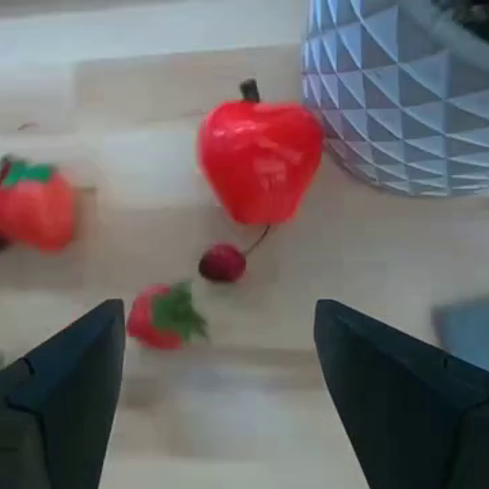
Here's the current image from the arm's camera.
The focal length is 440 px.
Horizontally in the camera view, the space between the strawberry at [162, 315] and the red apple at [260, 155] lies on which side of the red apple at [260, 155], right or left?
left

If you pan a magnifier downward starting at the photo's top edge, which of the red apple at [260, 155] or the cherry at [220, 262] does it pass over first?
the red apple

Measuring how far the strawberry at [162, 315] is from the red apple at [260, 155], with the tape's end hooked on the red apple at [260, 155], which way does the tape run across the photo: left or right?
left

